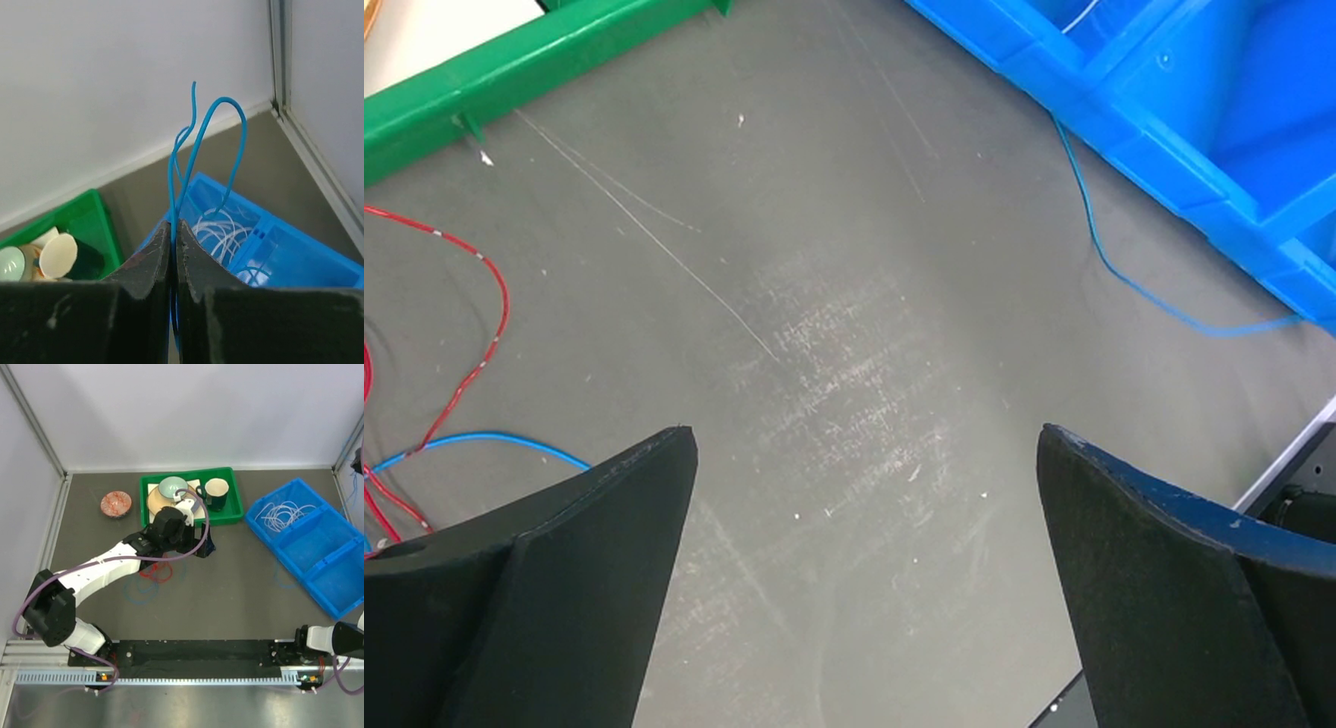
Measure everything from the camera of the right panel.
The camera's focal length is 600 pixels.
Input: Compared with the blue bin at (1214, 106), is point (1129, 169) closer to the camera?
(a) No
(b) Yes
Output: (b) Yes
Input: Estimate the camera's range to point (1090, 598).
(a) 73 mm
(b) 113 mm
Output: (b) 113 mm
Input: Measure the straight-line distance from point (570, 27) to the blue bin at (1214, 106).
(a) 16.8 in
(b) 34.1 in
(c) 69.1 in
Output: (a) 16.8 in
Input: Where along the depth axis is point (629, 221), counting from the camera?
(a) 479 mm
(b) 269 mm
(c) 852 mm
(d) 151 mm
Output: (b) 269 mm
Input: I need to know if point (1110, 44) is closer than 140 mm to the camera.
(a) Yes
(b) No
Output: (b) No
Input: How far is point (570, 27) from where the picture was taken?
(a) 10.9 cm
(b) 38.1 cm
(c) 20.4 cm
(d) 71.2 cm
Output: (c) 20.4 cm
